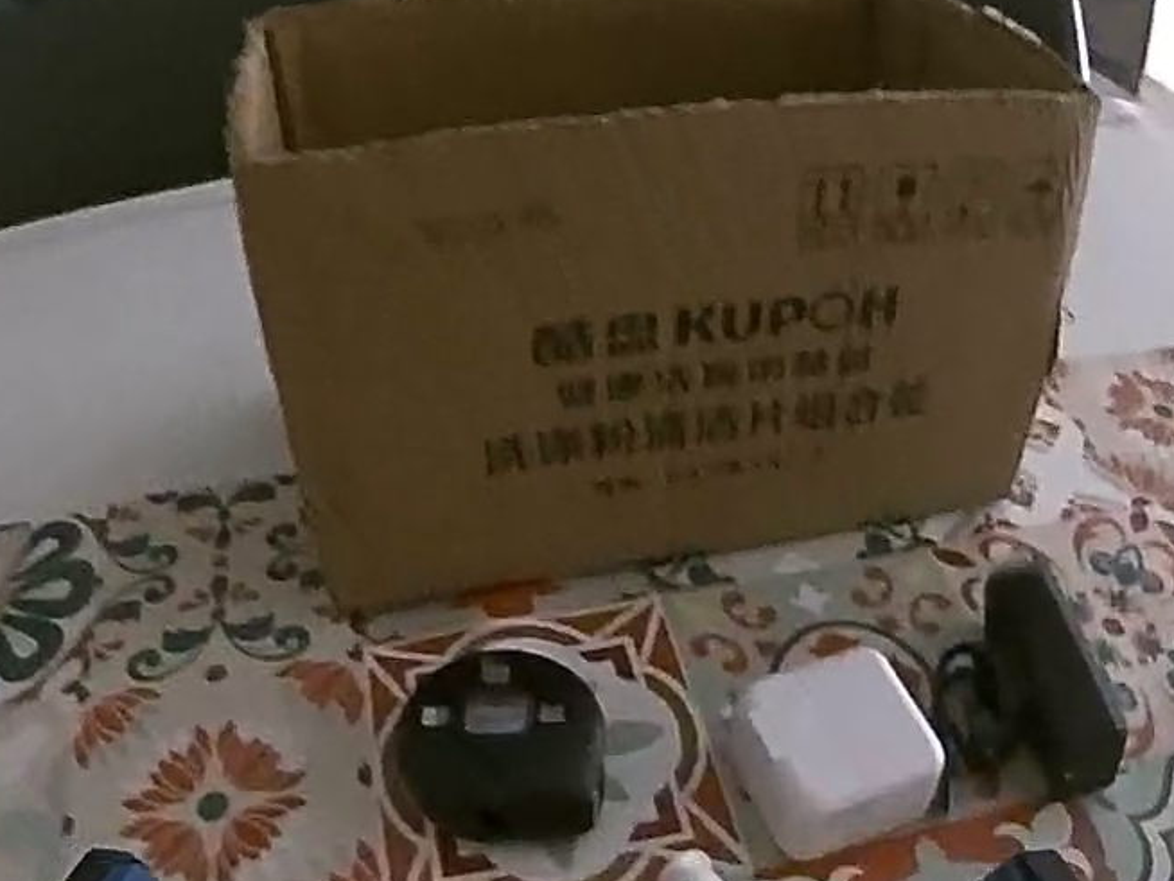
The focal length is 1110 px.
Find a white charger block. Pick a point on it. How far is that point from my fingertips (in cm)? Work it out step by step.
Where the fingertips would meet: pixel (565, 850), depth: about 13.1 cm
White charger block: pixel (833, 754), depth: about 26.2 cm
Ahead = object depth - fingertip depth = 26.2 - 13.1 = 13.1 cm
Right of the fingertips: about 6.5 cm
Down from the fingertips: about 1.2 cm
Straight-line distance = sqrt(ahead^2 + right^2 + down^2) = sqrt(13.1^2 + 6.5^2 + 1.2^2) = 14.7 cm
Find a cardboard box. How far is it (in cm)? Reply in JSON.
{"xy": [614, 268], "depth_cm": 26.8}
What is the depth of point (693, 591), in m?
0.343
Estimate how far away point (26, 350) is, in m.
0.478
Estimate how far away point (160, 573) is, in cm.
36.2
